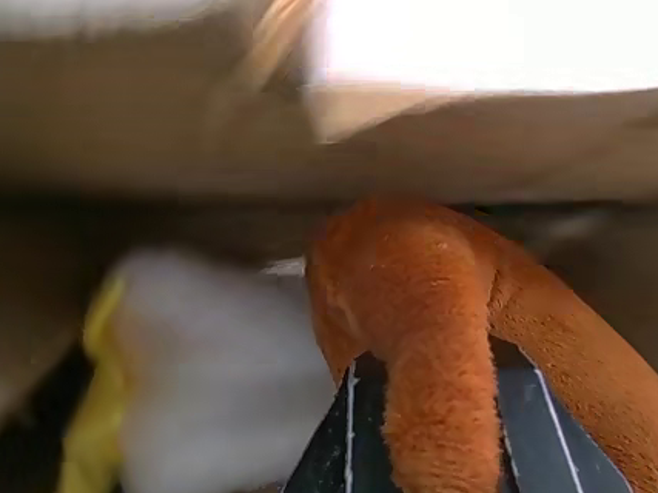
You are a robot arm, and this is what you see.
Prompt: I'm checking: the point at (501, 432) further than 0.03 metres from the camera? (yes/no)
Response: Yes.

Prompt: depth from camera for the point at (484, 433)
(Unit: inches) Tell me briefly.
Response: From where the picture was taken, the point at (484, 433) is about 2.4 inches away.

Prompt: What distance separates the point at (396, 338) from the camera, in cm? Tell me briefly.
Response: The z-distance from the camera to the point at (396, 338) is 7.5 centimetres.

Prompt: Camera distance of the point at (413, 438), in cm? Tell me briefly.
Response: The z-distance from the camera to the point at (413, 438) is 6.1 centimetres.

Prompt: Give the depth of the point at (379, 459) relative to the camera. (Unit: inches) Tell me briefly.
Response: The estimated depth of the point at (379, 459) from the camera is 2.4 inches.

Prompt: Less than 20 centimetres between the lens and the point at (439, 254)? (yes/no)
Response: Yes.

